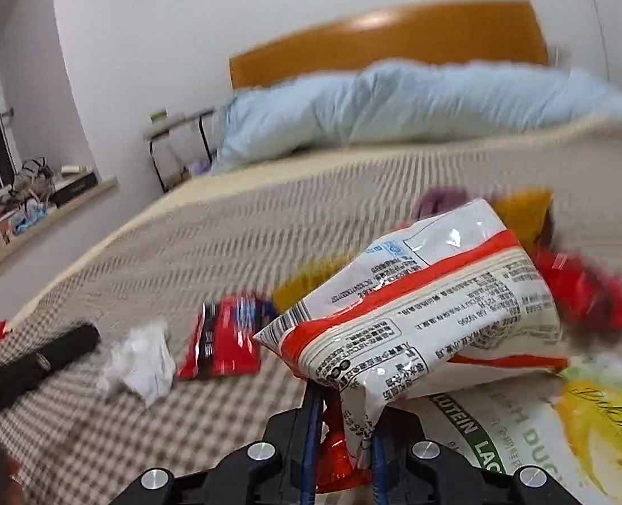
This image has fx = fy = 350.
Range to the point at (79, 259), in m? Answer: I'd estimate 0.832 m.
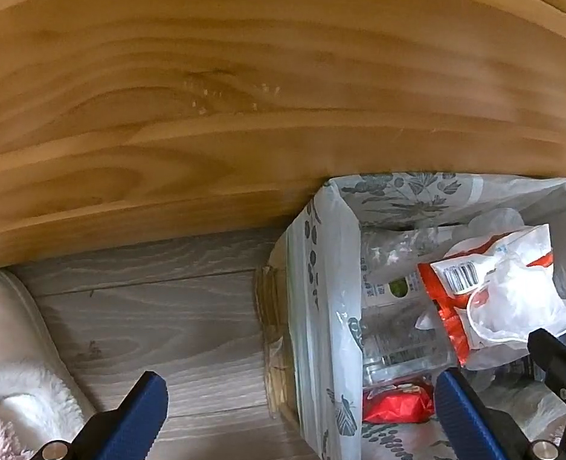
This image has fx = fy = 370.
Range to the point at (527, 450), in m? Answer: I'd estimate 0.061 m.
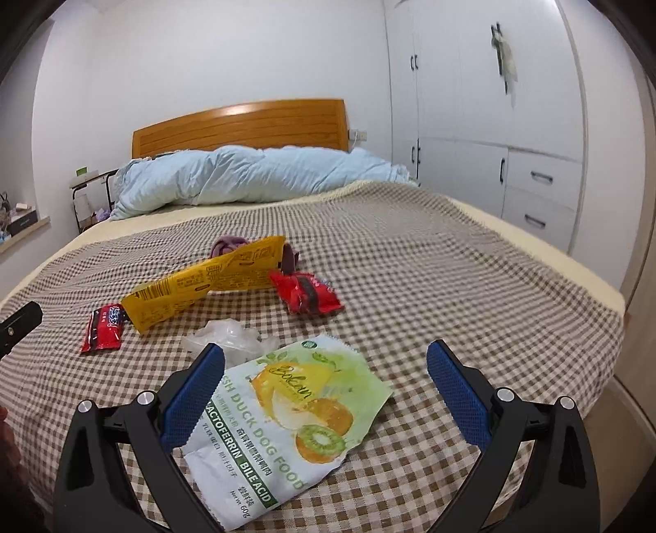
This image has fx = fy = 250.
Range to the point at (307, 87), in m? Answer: I'd estimate 1.626 m.
